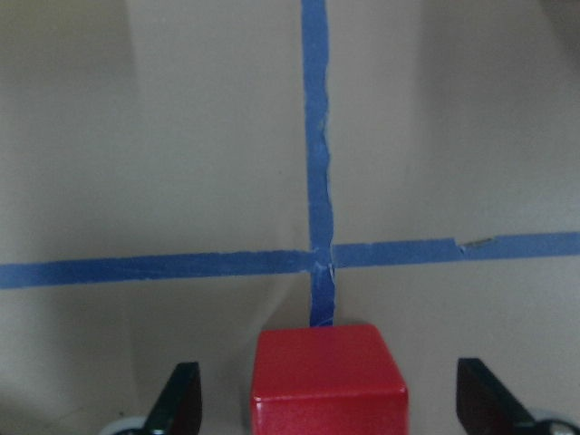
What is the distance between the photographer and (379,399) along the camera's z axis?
15.2 cm

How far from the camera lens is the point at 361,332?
0.609 ft

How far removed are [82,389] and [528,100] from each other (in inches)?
9.32

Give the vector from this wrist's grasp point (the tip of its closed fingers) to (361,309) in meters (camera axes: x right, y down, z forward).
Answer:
(0.019, -0.016, 0.030)

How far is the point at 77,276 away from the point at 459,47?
0.191 metres

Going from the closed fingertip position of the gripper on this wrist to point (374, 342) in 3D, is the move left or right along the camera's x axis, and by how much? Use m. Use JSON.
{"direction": "right", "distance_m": 0.022}

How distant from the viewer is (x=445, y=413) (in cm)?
20.1

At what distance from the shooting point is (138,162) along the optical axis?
0.178 metres

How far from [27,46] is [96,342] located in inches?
5.02

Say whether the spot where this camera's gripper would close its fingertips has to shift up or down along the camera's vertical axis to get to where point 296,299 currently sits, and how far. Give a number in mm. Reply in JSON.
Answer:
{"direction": "up", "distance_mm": 21}

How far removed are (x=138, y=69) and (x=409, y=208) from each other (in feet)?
0.424

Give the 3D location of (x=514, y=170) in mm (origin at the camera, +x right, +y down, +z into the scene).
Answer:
(98, -21, 187)

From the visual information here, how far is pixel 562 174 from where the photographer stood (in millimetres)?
189

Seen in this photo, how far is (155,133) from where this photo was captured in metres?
0.177

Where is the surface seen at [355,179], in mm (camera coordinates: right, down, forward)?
(27, -16, 183)

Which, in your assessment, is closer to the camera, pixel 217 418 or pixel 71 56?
pixel 71 56

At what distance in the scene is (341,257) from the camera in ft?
0.612

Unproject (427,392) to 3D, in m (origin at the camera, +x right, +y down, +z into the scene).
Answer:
(0.063, 0.084, 0.199)

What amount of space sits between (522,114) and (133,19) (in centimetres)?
17.0

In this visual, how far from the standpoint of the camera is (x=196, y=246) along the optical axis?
183mm

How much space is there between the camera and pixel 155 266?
0.183 meters

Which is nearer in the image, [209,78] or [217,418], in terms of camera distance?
[209,78]

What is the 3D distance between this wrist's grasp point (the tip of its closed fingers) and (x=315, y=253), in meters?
0.049

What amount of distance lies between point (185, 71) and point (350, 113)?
0.071 metres
